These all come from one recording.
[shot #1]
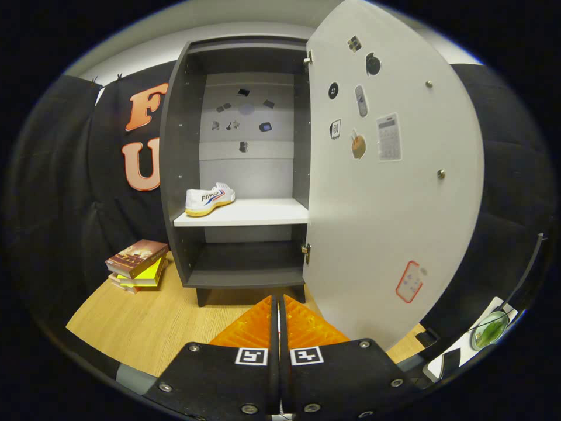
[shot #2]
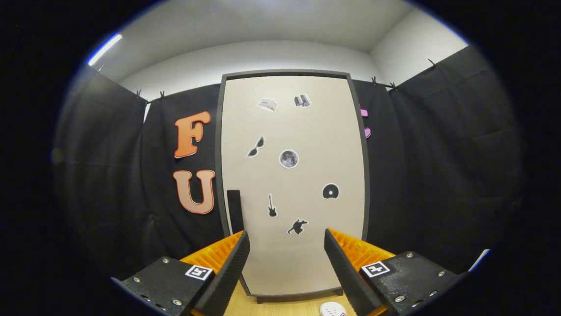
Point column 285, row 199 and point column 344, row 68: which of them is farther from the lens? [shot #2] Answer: Point column 344, row 68 lies farther out.
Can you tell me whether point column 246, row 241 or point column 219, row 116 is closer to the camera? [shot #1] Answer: It's point column 219, row 116.
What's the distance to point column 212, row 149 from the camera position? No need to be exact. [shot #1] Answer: Close to 656 millimeters.
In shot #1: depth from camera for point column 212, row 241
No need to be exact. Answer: Its depth is about 744 millimeters.
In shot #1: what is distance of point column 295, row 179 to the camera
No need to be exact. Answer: I'd estimate 693 millimeters.
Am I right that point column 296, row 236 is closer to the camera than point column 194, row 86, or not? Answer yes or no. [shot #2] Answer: Yes
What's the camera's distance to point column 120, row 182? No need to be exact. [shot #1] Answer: Somewhere near 768 millimeters.
